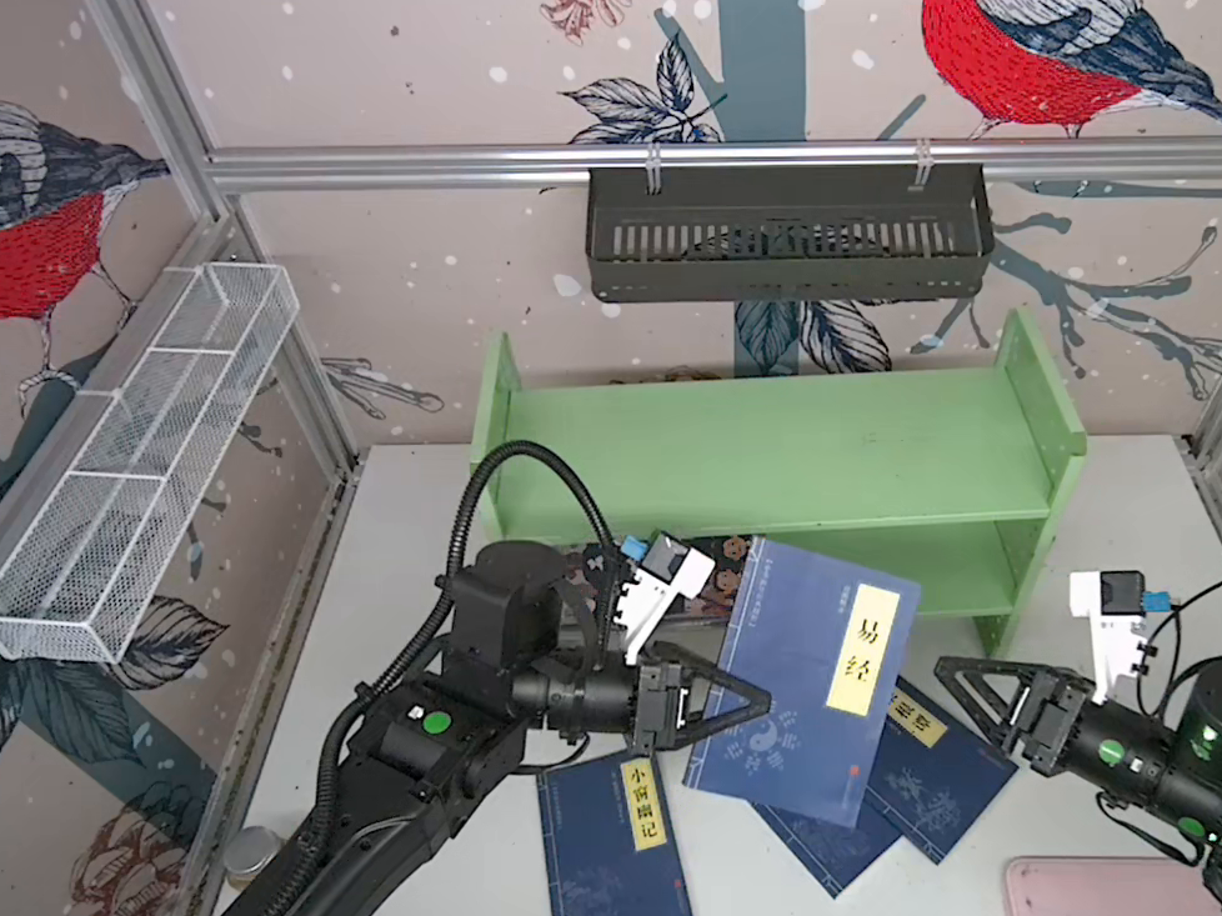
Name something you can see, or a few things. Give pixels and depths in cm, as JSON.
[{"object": "white wire mesh basket", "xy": [93, 557], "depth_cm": 72.5}]
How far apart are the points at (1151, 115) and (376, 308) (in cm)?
89.4
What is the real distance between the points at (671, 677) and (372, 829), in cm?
19.8
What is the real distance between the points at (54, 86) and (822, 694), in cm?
82.4
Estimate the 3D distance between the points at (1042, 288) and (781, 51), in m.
0.42
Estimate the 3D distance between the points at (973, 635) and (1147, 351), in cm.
44.8
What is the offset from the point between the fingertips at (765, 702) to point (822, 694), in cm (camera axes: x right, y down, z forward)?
4.1, -0.7, -0.2
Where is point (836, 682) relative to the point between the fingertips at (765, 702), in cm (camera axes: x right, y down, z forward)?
5.1, -1.4, 0.2
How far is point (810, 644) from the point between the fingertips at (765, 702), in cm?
5.5
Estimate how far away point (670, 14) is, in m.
0.86
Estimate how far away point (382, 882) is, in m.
0.49
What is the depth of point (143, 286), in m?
0.88
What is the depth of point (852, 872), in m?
0.86
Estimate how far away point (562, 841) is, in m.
0.88
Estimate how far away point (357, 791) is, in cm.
50.1
